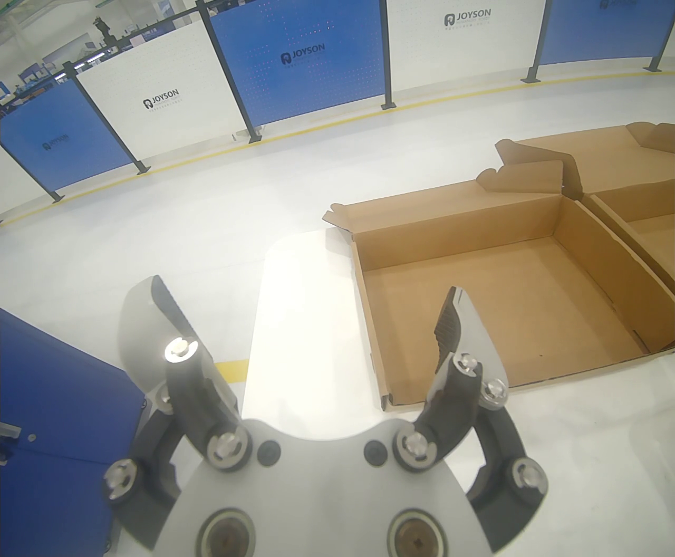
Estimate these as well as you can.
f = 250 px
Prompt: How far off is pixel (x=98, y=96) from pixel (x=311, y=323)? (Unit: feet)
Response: 12.2

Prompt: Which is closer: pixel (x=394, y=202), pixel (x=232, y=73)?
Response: pixel (x=394, y=202)

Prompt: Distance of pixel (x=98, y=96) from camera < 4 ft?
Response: nope

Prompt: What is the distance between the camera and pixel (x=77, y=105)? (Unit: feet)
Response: 8.1

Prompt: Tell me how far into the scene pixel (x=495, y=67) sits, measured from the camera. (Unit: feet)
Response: 7.6

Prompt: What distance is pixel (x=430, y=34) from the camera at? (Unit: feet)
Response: 6.9

